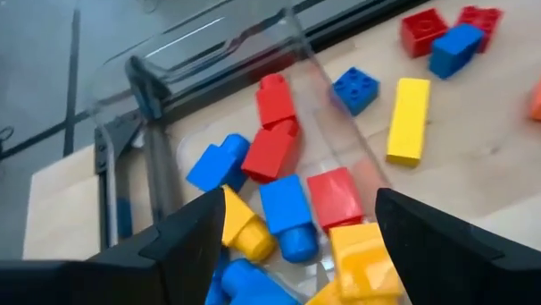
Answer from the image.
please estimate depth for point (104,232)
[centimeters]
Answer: 27.0 cm.
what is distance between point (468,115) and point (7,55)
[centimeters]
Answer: 321.8 cm.
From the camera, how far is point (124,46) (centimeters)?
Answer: 192.7 cm.
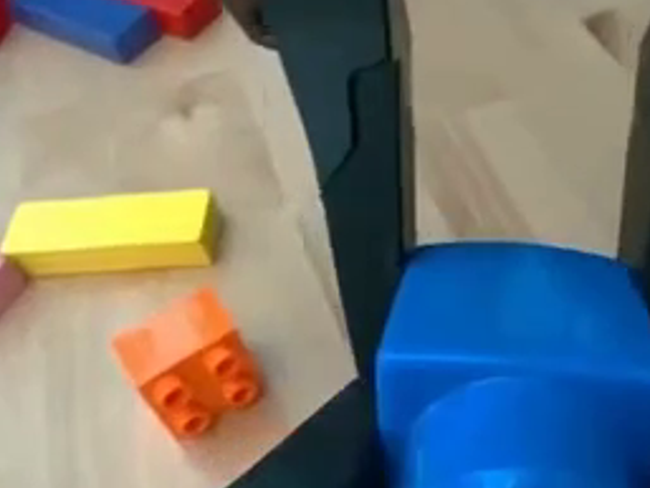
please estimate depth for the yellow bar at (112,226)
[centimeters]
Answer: 29.4 cm.
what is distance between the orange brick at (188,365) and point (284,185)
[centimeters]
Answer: 9.8 cm.
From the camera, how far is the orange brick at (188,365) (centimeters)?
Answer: 23.2 cm.
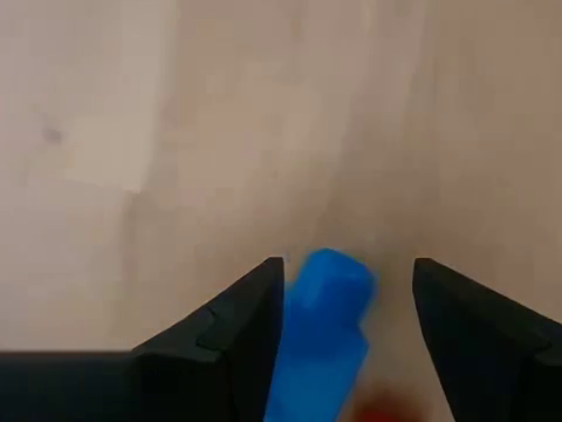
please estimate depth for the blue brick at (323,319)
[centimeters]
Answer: 12.8 cm.
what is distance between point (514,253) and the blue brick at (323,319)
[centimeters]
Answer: 8.4 cm.
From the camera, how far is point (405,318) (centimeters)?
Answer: 14.8 cm.
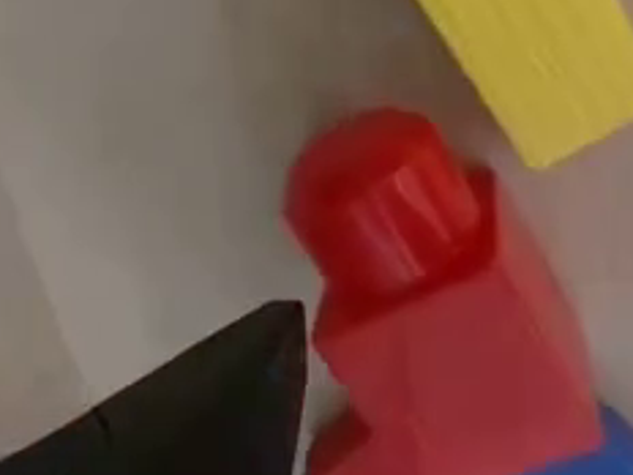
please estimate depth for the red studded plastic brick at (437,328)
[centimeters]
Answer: 12.7 cm.
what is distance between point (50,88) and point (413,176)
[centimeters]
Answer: 6.7 cm.
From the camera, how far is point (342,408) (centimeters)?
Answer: 17.7 cm.
